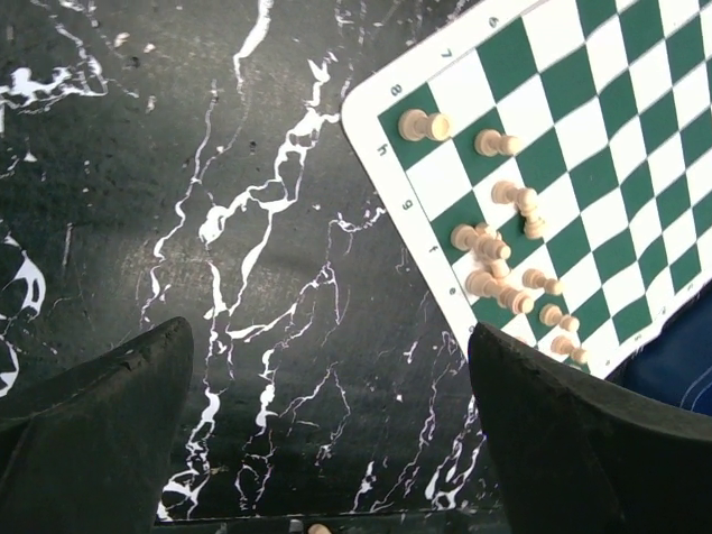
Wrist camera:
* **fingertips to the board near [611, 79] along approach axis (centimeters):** 23
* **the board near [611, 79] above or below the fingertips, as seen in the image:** above
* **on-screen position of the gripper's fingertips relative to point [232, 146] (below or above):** below
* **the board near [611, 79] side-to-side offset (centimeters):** right 19
